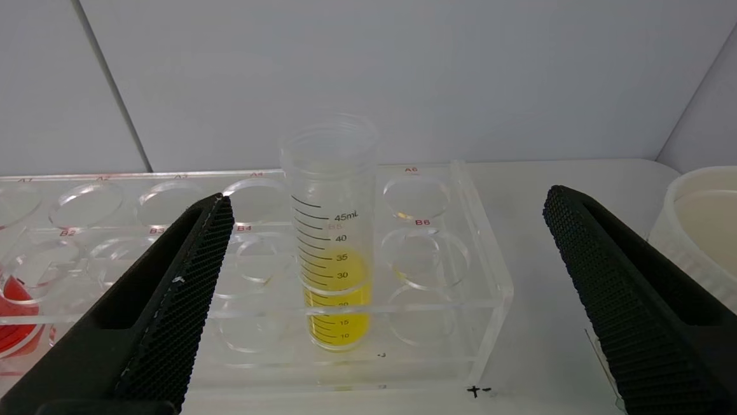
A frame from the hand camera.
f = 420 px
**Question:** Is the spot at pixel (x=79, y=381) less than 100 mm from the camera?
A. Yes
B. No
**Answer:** A

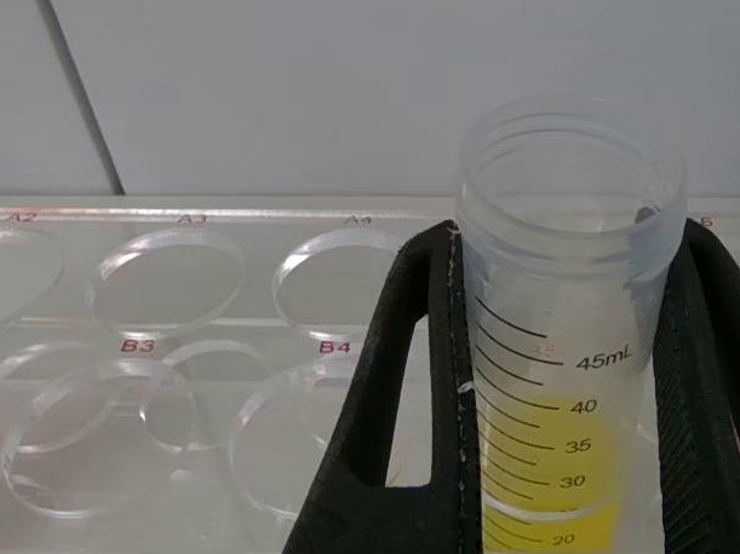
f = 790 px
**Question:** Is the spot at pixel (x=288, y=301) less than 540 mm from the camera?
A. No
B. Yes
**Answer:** B

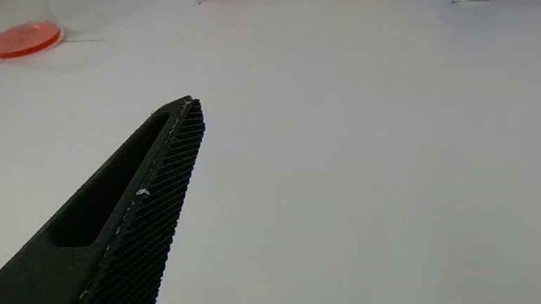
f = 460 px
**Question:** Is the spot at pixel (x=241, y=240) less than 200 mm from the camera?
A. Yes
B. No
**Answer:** B

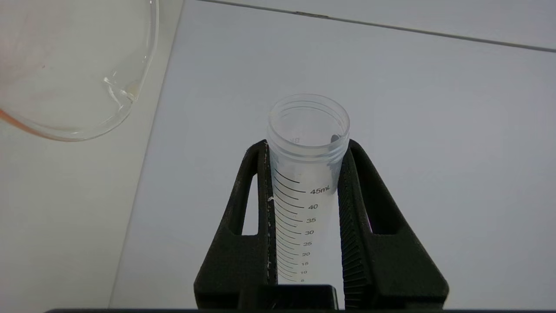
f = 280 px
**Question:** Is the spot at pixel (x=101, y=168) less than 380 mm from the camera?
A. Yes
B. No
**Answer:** A

